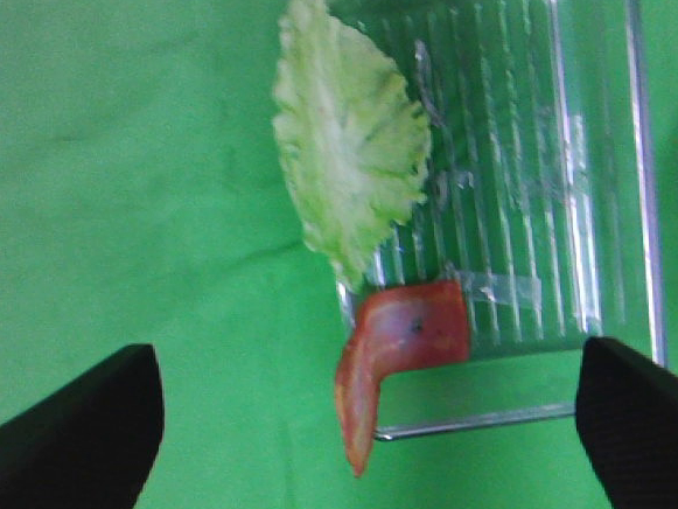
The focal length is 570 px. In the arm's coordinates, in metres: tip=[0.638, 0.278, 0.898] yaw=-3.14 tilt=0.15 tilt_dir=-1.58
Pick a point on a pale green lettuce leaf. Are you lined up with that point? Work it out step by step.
Pale green lettuce leaf: at (351, 133)
Spot straight below the gripper: (362, 231)
Offset right in the picture ~ -0.006 m
Offset up in the picture ~ 0.044 m
Picture right, in the arm's axes = (cos(yaw), sin(yaw)) = (cos(-3.14), sin(-3.14)) = (-1.000, -0.002)
Picture up, in the arm's axes = (-sin(yaw), cos(yaw)) = (0.002, -1.000)
Move = offset right * picture right + offset up * picture up = -0.006 * (-1.000, -0.002) + 0.044 * (0.002, -1.000) = (0.006, -0.044) m
New position = tip + move = (0.638, 0.278) + (0.006, -0.044) = (0.644, 0.234) m
Length of the move = sqrt(0.006**2 + (-0.044)**2) = 0.044 m
Lined up (within 0.02 m)? 0.044 >= 0.02, so no
